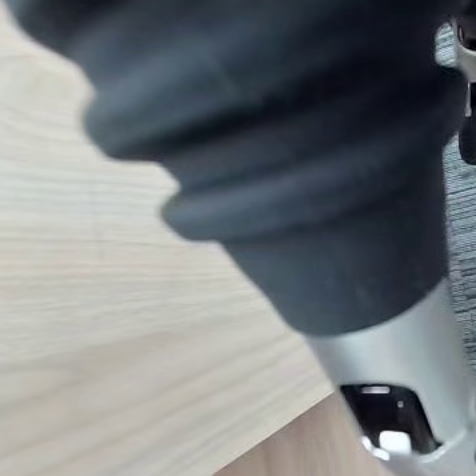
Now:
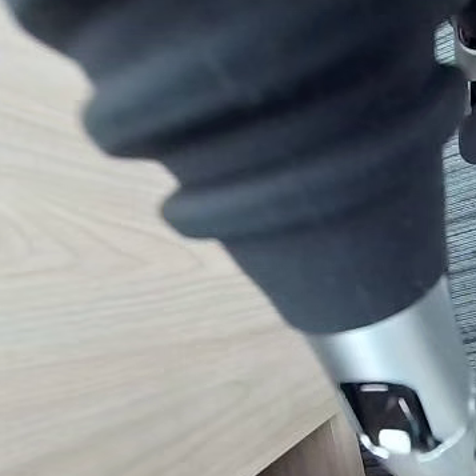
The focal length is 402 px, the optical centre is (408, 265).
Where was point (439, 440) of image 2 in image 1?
on the gripper
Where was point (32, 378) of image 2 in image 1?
[140, 255]
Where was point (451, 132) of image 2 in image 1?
on the gripper
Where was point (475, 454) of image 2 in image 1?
on the gripper
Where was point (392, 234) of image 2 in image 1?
on the gripper
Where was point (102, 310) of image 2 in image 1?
hidden
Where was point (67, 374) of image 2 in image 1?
[170, 258]
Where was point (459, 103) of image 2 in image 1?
on the gripper
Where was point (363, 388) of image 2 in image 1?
on the gripper
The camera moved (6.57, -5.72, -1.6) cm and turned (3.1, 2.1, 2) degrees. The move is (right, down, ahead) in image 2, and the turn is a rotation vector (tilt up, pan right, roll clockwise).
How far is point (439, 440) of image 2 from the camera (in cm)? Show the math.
In image 1: it moves with the camera, so can't triangulate
Depth ≈ 7.2 cm
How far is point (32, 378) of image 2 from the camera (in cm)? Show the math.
In image 1: (140, 255)
Lens distortion: small
Corrected for the turn = (140, 255) rotated by (-3.1, -2.1, -2) degrees = (118, 287)
Shift in y = 287 - 378 = -91 px
Pixels from centre = 287 - 265 = 22 px
Depth = (focal length × move down - pixels from centre × move ahead) / shift = (402 × (-5.72) - 22 × (-1.6)) / (-91) = (-2299.44 - (-35.2)) / (-91) = -2264.24 / (-91) = 24.9 cm
